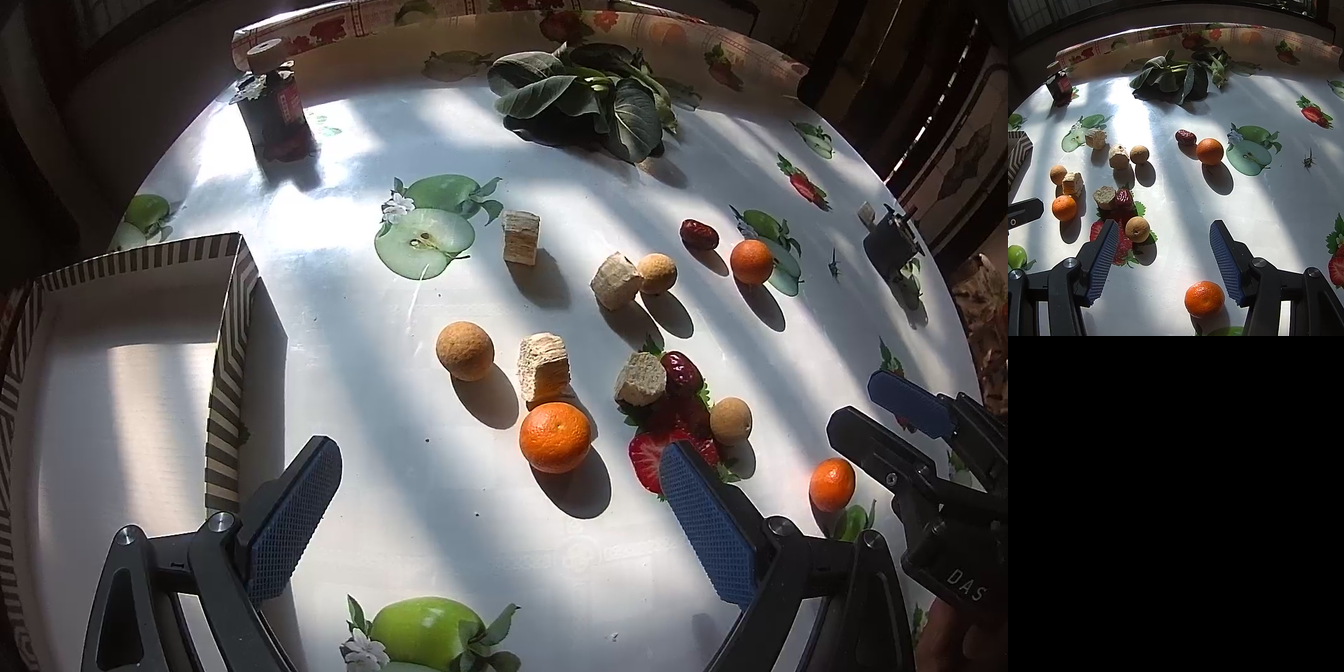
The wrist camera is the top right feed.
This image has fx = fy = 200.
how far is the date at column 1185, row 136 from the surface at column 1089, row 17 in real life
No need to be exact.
40 inches
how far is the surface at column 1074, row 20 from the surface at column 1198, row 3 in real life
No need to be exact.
27 inches
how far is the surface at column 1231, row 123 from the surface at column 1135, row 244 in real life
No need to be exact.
8 inches
